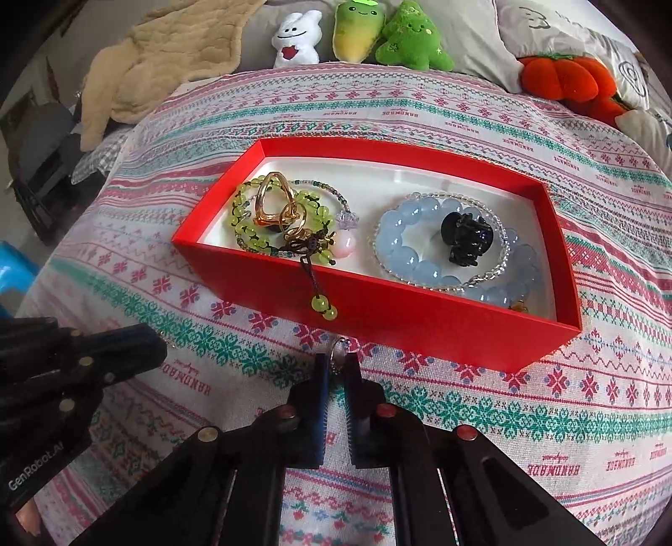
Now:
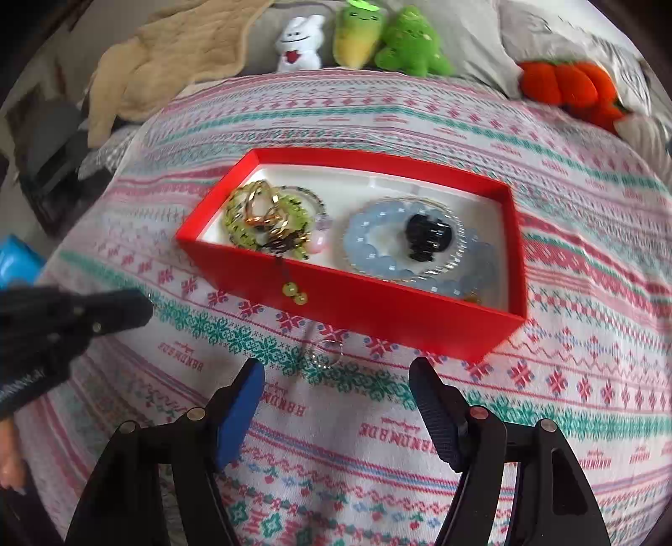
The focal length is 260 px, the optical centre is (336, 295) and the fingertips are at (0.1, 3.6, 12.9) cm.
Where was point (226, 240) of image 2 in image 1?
[233, 243]
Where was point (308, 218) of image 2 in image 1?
[330, 216]
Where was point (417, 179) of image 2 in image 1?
[445, 174]
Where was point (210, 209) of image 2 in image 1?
[211, 208]
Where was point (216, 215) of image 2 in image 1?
[220, 214]
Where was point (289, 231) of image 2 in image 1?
[310, 232]
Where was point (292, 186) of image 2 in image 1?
[307, 181]
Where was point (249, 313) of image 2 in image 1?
[261, 327]
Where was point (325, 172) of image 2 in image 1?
[341, 165]
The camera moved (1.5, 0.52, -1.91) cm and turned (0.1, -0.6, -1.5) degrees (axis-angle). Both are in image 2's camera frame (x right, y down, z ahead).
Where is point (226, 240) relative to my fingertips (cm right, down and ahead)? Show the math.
In image 1: (233, 243)
Lens distortion: too large to triangulate
Estimated depth ≈ 14.1 cm
Right of the camera ≈ -6.5 cm
Down from the camera ≈ -3.2 cm
From the fingertips = (right, down, depth) - fingertips = (-6.5, -3.2, 14.1) - (0.1, 3.6, 12.9) = (-6.6, -6.8, 1.2) cm
Between the fingers? no
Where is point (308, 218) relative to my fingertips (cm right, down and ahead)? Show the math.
In image 1: (330, 216)
Lens distortion: small
With the camera's turn undone = (330, 216) rotated by (-0.1, 0.6, 1.5) degrees = (335, 216)
Shift in x = 335 - 308 = 27 px
Pixels from centre = 335 - 336 = -1 px
Depth = (focal length × move right - pixels from centre × move ahead) / shift = (260 × 1.5 - (-1) × (-1.91)) / 27 = (390 - 1.91) / 27 = 388.09 / 27 = 14.4 cm
Right of the camera ≈ -1.6 cm
Down from the camera ≈ -4.5 cm
From the fingertips = (right, down, depth) - fingertips = (-1.6, -4.5, 14.4) - (0.1, 3.6, 12.9) = (-1.7, -8.1, 1.5) cm
Between the fingers? no
